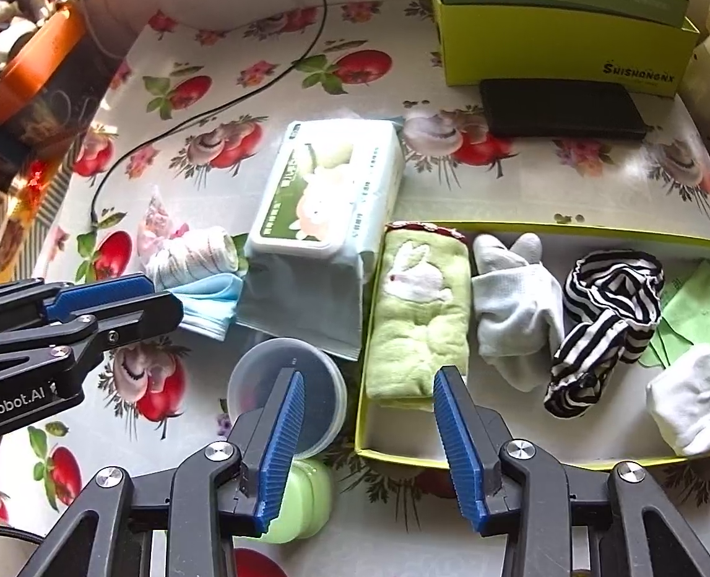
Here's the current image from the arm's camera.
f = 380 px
The camera sees point (x=600, y=189) at a depth of 262mm.
In camera coordinates, the dark phone located at (x=563, y=109) has a depth of 287mm.
Point (x=105, y=296) is at a depth of 162mm.
Seen from the camera, the green lid located at (x=302, y=499) lies at a depth of 182mm.
Of point (x=589, y=438) and the green box located at (x=565, y=51), the lower depth value goes to point (x=589, y=438).
The z-distance from the camera to point (x=221, y=9) is 443mm.
Looking through the camera, point (x=574, y=249) is about 232mm away.
In camera coordinates, point (x=259, y=195) has a depth of 337mm.
